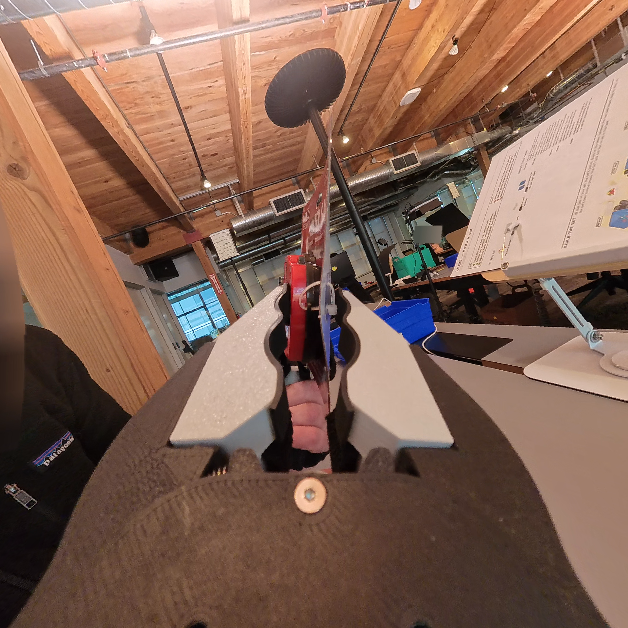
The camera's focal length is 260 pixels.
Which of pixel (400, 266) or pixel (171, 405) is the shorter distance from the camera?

pixel (171, 405)

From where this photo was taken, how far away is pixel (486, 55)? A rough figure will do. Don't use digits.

three hundred sixty-eight centimetres

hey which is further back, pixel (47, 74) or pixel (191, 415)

pixel (47, 74)

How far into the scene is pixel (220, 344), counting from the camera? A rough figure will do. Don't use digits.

nine centimetres

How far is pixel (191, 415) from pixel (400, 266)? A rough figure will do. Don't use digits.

three hundred sixty-one centimetres

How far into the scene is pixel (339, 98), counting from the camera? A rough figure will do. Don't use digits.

three hundred twenty-one centimetres

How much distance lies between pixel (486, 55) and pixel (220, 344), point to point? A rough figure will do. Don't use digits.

five hundred sixty-four centimetres

